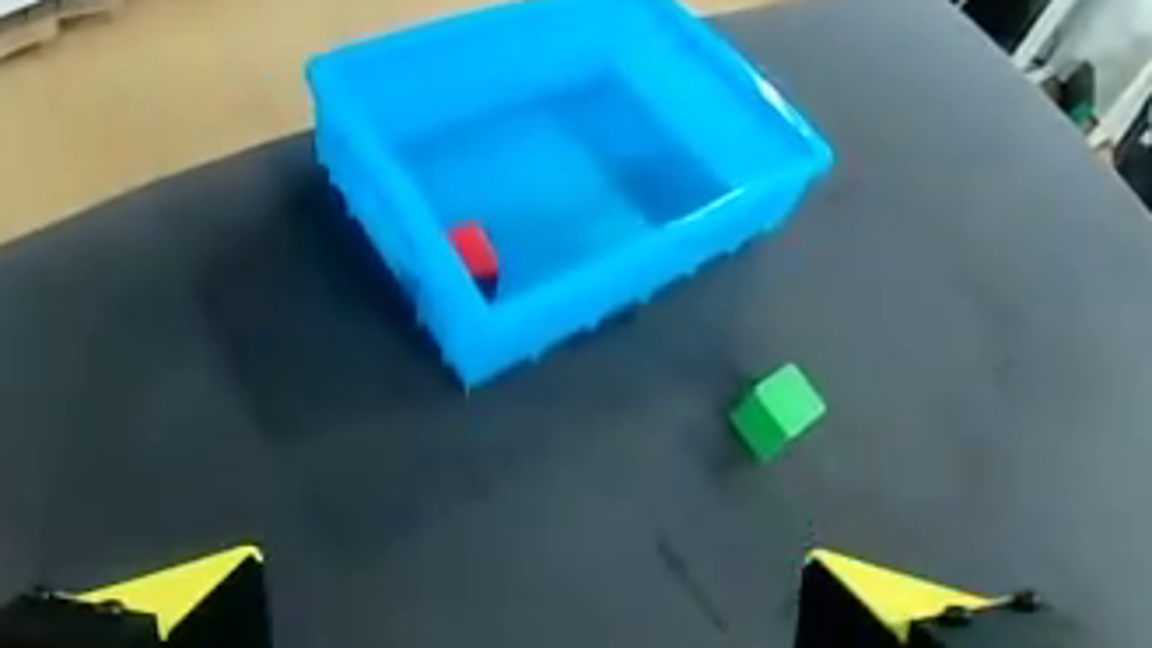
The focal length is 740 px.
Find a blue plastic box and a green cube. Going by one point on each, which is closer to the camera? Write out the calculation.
Blue plastic box: pixel (618, 152), depth ≈ 43.1 cm
Green cube: pixel (782, 408), depth ≈ 32.3 cm
Depths: 32.3 < 43.1
Closer: green cube
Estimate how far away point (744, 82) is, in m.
0.390
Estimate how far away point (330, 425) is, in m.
0.309
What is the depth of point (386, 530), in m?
0.288
